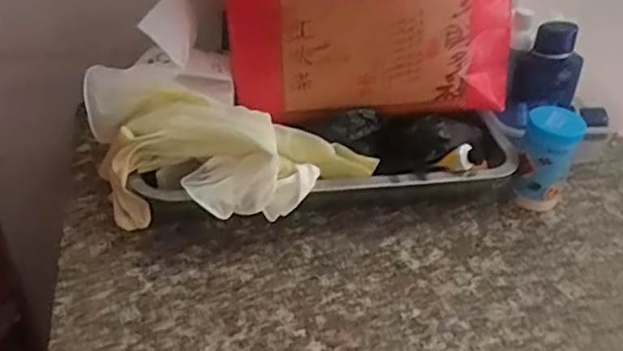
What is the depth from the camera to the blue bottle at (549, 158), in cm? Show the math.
Edge pixels: (560, 107), (536, 211)
Physical size across the line of sight: about 9.8 cm
Size in pixels = sqrt((560 - 536)^2 + (211 - 107)^2) = 107 px
Focal length: about 610 px
Distance = focal length * physical size / size in pixels = 610 * 9.8 / 107 = 55.9 cm
